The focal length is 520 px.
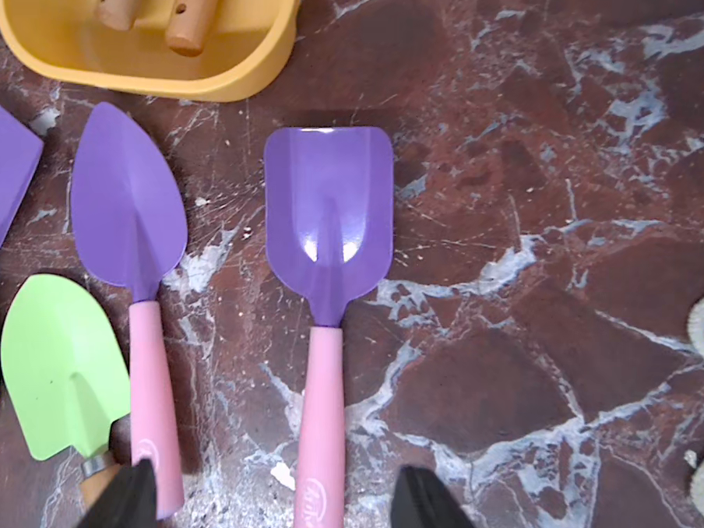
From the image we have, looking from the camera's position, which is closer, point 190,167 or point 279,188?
point 279,188

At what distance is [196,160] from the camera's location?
30.2 centimetres

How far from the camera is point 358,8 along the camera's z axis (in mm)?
294

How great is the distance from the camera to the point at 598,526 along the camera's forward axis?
0.974 feet

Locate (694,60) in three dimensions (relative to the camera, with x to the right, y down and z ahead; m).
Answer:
(0.172, -0.099, 0.288)

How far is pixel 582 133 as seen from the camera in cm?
29.1

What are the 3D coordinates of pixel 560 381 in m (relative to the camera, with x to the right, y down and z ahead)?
(0.102, 0.053, 0.296)

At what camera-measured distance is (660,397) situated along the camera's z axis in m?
0.294

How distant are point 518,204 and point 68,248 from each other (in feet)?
0.867

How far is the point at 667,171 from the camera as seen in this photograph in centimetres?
29.0

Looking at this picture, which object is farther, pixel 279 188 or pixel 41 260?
pixel 41 260

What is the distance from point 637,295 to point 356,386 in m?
0.148

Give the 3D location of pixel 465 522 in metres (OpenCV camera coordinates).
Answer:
(0.015, 0.034, 0.085)

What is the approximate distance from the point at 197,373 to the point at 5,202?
156mm

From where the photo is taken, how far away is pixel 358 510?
302 mm

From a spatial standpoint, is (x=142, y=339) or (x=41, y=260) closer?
(x=142, y=339)

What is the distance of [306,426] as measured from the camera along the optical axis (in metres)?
0.282

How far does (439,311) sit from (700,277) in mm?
125

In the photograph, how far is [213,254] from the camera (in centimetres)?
30.3

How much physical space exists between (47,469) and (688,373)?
1.155 feet

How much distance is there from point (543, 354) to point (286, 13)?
0.205m
